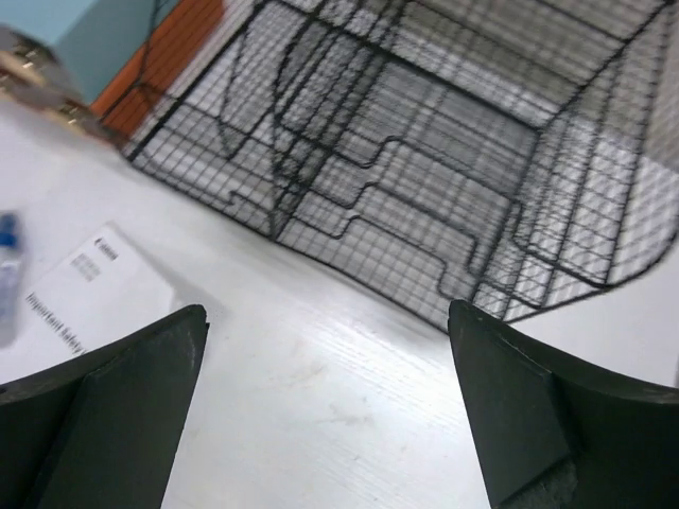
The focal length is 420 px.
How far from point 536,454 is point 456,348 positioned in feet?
0.190

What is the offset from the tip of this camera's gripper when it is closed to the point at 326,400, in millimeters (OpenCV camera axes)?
(-9, 115, 245)

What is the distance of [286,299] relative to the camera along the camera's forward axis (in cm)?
42.1

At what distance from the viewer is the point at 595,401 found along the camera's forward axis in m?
0.064

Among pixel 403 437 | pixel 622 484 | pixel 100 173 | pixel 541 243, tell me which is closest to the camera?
pixel 622 484

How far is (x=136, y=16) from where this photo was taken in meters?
0.376

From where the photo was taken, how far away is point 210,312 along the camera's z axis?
1.339 ft

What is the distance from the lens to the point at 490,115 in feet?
1.734

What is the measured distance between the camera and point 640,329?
46.2cm

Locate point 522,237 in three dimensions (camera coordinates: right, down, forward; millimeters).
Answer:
(205, -23, 474)

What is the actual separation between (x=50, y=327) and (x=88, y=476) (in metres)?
0.377

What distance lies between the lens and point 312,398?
0.394m

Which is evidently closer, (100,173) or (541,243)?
(100,173)

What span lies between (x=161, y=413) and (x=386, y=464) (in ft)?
1.054

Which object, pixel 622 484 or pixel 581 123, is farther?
pixel 581 123

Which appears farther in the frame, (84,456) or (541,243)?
(541,243)

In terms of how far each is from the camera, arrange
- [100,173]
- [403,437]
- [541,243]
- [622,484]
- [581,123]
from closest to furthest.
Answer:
[622,484], [403,437], [100,173], [541,243], [581,123]

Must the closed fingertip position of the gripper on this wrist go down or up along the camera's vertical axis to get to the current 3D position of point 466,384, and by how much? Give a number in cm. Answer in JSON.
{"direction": "down", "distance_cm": 2.0}

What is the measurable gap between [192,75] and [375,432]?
0.439m

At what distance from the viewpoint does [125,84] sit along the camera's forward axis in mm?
402

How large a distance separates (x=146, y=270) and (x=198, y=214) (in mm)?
77

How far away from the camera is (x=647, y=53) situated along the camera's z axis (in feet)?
1.396

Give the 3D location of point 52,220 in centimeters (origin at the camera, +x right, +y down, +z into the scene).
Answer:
(-29.1, -3.8, 41.7)

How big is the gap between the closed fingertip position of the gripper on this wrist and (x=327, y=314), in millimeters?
275

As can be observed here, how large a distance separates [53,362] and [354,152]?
368 millimetres

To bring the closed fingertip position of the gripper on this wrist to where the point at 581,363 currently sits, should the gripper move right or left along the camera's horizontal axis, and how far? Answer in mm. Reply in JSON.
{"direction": "right", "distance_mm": 57}

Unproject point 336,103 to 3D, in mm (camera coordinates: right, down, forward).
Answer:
(-6, -186, 504)
